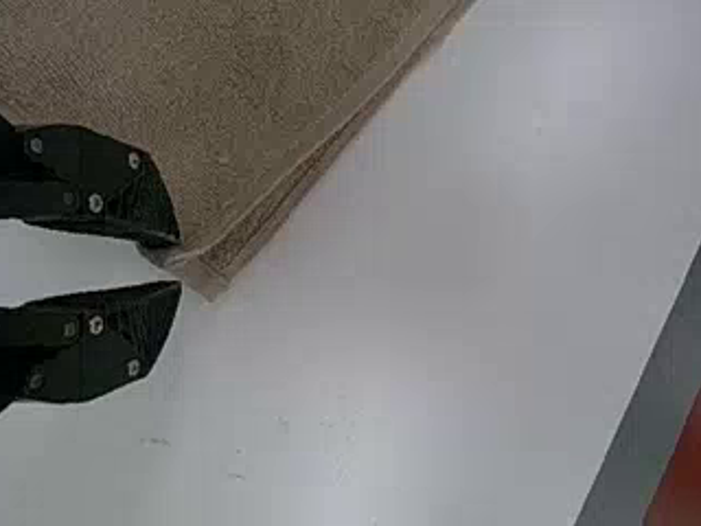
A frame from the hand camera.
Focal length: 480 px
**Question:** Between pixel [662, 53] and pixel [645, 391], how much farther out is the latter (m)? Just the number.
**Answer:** 1.265

